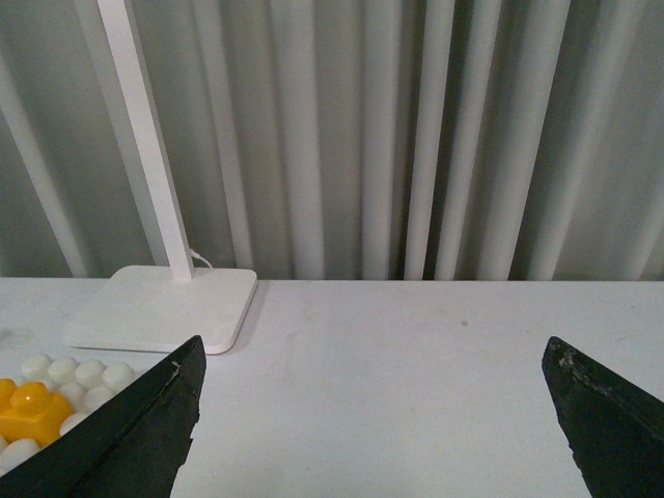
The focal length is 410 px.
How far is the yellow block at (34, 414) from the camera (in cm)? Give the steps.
Physical size ≈ 4.5 cm
Endpoints: (32, 438), (38, 382)
Apparent size = √((38 − 32)² + (438 − 382)²) = 56 px
Depth = focal length × physical size ÷ apparent size = 410 × 4.5 ÷ 56 = 32.9 cm
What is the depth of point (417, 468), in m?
0.35
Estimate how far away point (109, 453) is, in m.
0.06
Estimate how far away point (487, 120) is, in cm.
53.0
